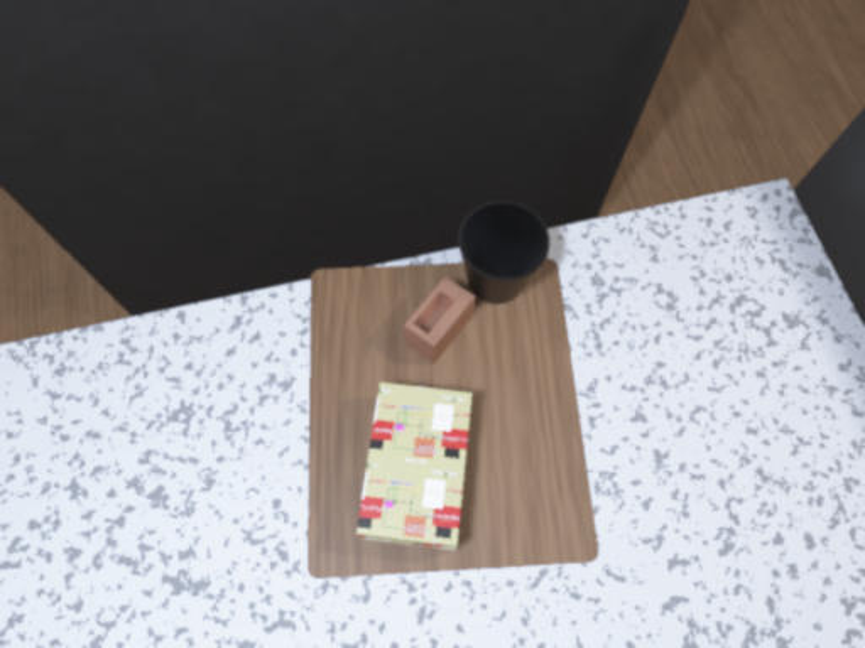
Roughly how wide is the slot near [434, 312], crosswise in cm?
around 1.8 cm

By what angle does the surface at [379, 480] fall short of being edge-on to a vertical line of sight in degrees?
around 90 deg

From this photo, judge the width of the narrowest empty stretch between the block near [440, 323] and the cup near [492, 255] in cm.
around 1.3 cm

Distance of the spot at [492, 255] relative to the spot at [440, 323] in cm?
around 11.9 cm

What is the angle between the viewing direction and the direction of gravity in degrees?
around 23 deg

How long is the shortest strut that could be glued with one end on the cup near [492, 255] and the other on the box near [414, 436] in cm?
around 10.3 cm

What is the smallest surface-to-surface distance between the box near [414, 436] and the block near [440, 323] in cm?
around 3.9 cm

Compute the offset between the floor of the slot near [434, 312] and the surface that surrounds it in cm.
around 3.4 cm

